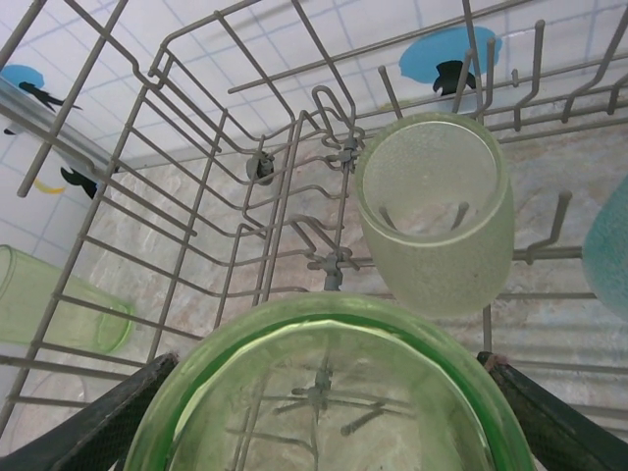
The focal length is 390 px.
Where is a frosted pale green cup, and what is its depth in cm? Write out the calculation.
Location: (433, 164)
Endpoints: (362, 226), (513, 202)
Size in pixels = √((513 − 362)² + (226 − 202)²) = 153 px
Real size ≈ 5.7 cm
Distance from the camera = focal length × real size ÷ size in pixels = 390 × 5.7 ÷ 153 = 14.5 cm
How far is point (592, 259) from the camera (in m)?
0.193
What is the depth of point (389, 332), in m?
0.086
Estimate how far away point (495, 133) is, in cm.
32.3
